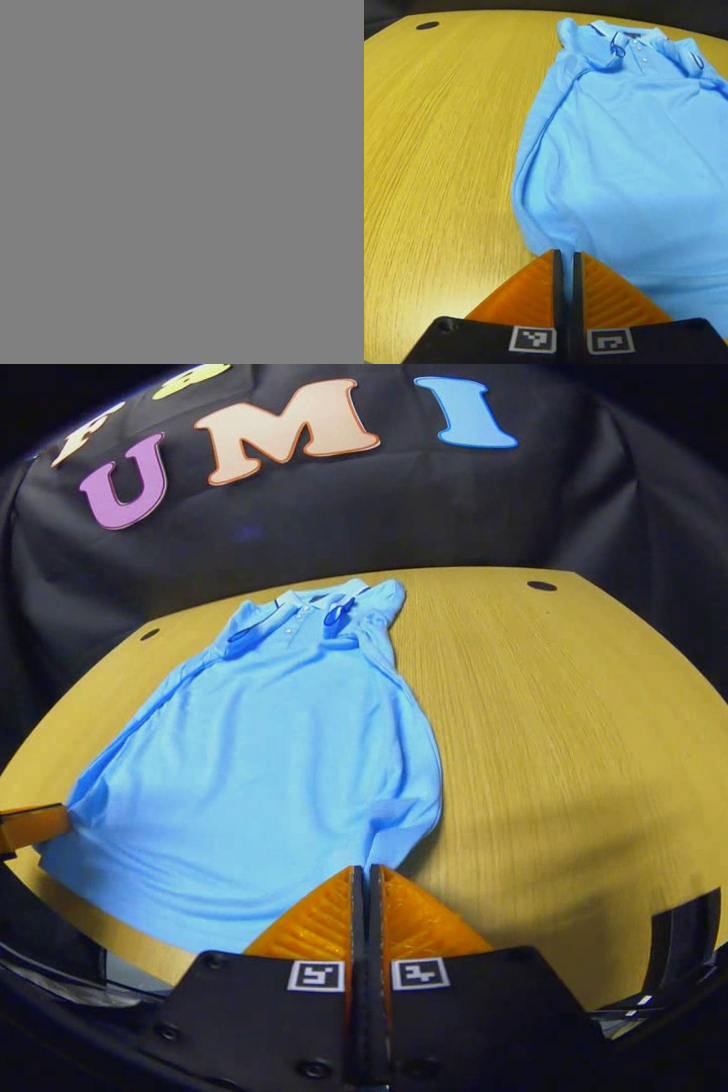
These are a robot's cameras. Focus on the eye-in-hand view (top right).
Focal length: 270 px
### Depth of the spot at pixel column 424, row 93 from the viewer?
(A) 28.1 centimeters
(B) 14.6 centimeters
(A) 28.1 centimeters

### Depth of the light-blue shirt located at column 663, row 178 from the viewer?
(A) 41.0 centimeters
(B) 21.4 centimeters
(B) 21.4 centimeters

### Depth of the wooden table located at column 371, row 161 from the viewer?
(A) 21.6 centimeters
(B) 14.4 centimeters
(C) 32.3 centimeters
(A) 21.6 centimeters

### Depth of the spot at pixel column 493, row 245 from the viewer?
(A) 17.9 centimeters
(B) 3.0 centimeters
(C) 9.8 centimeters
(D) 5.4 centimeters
(A) 17.9 centimeters

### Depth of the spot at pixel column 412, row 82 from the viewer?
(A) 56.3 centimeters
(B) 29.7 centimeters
(B) 29.7 centimeters

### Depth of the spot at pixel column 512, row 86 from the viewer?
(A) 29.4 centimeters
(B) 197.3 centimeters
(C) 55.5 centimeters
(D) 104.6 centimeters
(A) 29.4 centimeters

